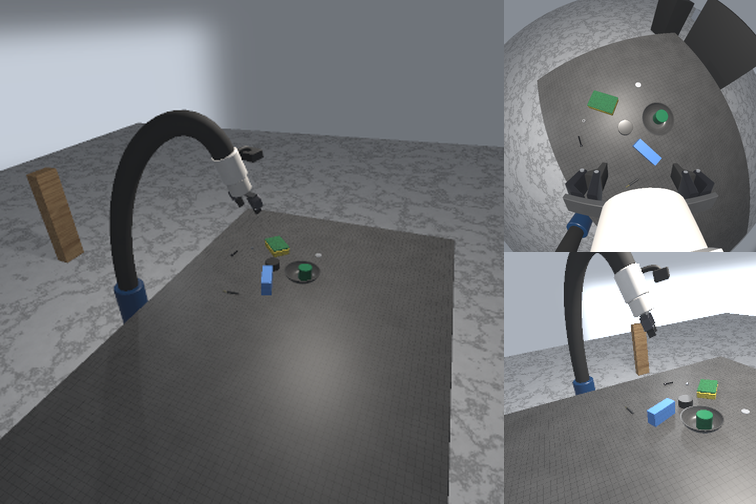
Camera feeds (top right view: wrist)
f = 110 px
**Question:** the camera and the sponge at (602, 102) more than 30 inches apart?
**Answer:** No.

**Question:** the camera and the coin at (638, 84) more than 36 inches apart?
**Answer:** No.

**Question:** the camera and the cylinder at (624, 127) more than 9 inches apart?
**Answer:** Yes.

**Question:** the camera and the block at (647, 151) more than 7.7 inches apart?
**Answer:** Yes.

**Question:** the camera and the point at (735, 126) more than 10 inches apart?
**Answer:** Yes.

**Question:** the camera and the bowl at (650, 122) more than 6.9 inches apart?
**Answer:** Yes.

